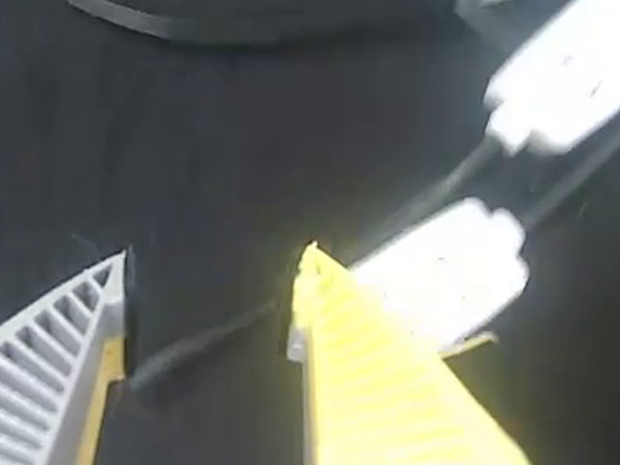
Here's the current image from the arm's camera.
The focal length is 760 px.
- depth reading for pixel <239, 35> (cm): 22.8
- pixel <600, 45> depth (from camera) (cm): 22.2
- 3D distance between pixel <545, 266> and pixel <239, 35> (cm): 11.2
